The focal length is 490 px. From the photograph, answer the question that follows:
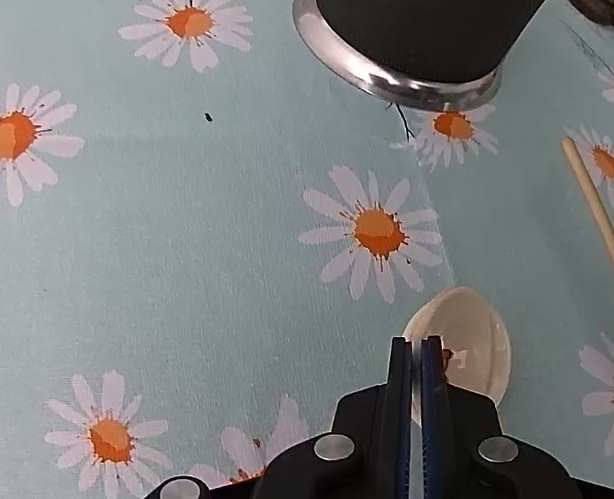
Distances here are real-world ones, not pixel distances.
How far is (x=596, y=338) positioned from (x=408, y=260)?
0.296 feet

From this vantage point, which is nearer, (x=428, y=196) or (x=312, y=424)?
(x=312, y=424)

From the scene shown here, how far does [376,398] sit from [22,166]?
0.488ft

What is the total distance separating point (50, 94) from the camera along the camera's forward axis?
17.7cm

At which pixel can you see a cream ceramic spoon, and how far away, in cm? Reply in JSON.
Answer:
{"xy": [470, 349], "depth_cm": 14.4}

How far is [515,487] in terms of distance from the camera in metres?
0.066

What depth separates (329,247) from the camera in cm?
17.4

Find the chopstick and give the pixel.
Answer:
(608, 239)

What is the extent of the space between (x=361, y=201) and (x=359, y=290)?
0.037m

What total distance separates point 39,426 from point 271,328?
8.2 cm

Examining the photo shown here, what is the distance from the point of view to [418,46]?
0.652 ft

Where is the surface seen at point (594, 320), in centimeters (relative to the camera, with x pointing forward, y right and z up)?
(18.4, 12.2, -3.2)

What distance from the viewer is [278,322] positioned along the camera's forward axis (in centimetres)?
15.7

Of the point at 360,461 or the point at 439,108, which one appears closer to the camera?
the point at 360,461

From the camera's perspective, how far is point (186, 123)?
18.5cm

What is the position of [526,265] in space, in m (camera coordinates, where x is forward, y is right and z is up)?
(0.189, 0.090, -0.007)

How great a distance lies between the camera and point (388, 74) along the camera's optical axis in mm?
213

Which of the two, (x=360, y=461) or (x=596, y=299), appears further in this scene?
(x=596, y=299)

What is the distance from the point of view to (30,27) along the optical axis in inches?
7.48

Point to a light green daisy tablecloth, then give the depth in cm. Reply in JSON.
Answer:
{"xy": [97, 191], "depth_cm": 16.3}
